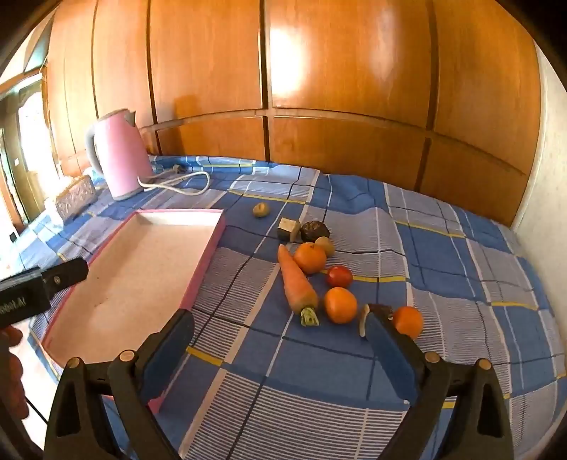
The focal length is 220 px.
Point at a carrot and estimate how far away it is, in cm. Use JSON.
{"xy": [296, 283], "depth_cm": 23.1}
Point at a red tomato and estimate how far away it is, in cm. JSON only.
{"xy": [339, 277], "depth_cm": 23.8}
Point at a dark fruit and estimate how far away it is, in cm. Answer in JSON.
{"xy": [314, 231], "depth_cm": 30.2}
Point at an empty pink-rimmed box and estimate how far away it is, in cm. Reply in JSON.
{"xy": [209, 248], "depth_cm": 27.2}
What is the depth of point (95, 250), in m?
0.295
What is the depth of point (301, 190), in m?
0.404
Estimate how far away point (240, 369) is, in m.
0.174
